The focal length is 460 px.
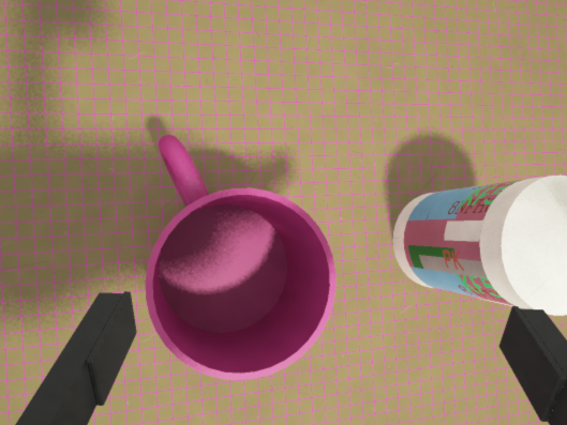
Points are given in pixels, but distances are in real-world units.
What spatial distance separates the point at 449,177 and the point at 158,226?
0.201 meters

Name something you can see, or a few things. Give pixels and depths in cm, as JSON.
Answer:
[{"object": "bottle", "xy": [518, 243], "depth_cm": 20.2}, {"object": "mug", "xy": [237, 277], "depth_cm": 27.9}]

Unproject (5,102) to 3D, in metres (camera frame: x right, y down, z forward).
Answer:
(-0.154, -0.061, 0.256)

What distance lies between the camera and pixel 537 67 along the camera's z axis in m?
0.342

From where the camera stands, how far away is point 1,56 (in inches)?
10.09

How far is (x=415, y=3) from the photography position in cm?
31.9

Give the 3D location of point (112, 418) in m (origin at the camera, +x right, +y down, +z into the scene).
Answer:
(-0.100, 0.119, 0.263)

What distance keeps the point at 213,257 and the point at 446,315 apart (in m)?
0.168

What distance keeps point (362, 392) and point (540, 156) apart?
0.218 metres

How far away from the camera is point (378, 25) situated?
31.2 cm

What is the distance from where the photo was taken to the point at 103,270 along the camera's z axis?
0.868ft

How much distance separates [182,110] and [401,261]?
0.561 ft

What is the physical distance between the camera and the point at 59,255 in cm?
25.9

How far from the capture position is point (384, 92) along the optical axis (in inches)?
12.24

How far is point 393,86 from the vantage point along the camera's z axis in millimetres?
313
